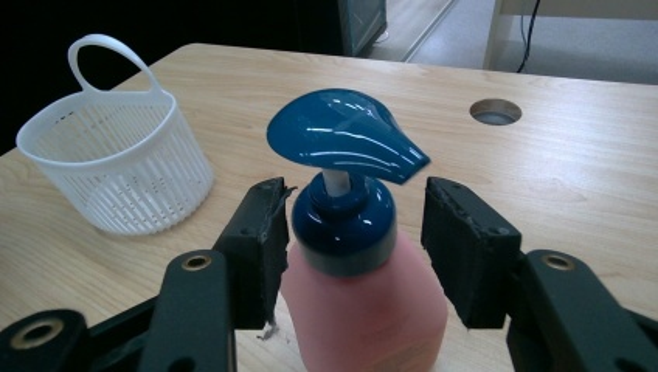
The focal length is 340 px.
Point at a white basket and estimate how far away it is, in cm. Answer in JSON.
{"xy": [107, 141], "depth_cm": 33.4}
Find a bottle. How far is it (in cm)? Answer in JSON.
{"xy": [362, 290], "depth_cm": 10.1}
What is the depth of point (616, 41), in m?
1.64
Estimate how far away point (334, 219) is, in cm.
9.0
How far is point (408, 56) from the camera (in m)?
1.83
